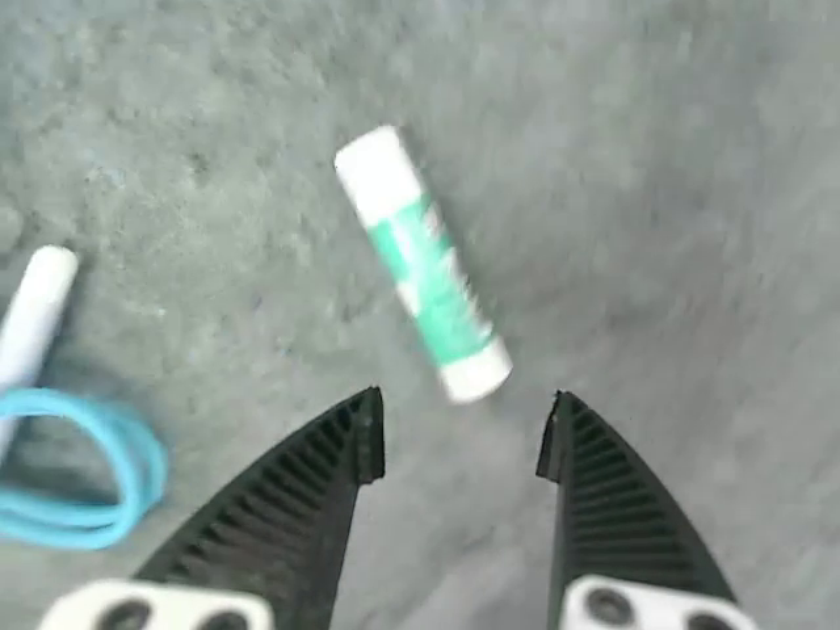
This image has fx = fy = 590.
the glue stick at pixel 423,263 span: 3.4 inches.
the glue stick at pixel 423,263_width: 0.8 inches.
